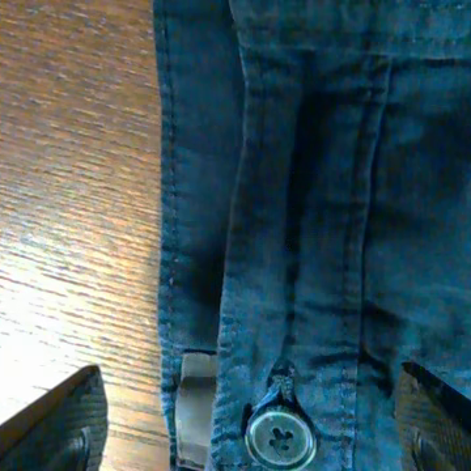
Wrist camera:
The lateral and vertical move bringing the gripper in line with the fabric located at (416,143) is 1.5 inches right and 1.9 inches up.
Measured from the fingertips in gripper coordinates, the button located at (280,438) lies 0.3 inches right, 1.0 inches down and 0.2 inches forward.
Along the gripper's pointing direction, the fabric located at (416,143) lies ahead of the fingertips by 1.0 inches.
